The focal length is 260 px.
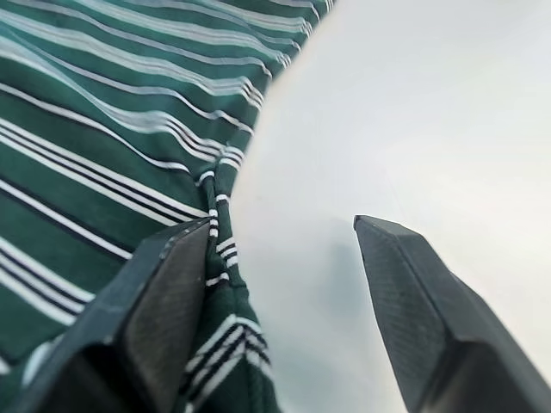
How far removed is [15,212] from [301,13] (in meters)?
0.196

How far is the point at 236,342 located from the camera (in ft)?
0.255

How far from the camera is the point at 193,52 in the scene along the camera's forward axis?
0.482ft

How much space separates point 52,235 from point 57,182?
0.81 inches

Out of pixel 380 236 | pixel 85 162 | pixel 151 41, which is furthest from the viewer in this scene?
pixel 151 41

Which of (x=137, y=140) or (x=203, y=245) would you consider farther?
(x=137, y=140)

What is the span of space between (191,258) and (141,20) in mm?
161

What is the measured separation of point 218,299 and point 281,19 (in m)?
0.181

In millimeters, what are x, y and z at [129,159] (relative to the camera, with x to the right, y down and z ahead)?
(-60, -23, 105)

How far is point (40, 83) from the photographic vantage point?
0.108 m

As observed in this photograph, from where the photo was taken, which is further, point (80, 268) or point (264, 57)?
point (264, 57)

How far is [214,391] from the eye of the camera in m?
0.070

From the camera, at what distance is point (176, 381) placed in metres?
0.064

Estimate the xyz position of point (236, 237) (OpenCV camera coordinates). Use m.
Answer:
(-0.017, 0.008, 0.102)

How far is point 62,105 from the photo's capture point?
108 mm

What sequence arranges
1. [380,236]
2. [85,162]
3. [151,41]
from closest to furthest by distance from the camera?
[380,236] → [85,162] → [151,41]

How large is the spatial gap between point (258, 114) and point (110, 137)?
0.066 meters

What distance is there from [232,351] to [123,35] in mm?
173

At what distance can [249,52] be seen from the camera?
0.150 m

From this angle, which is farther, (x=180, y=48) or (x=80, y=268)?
(x=180, y=48)

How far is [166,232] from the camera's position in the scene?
7.5 centimetres

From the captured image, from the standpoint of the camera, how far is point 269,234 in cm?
10.5

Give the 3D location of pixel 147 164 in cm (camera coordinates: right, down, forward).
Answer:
(-5.2, -2.1, 10.4)
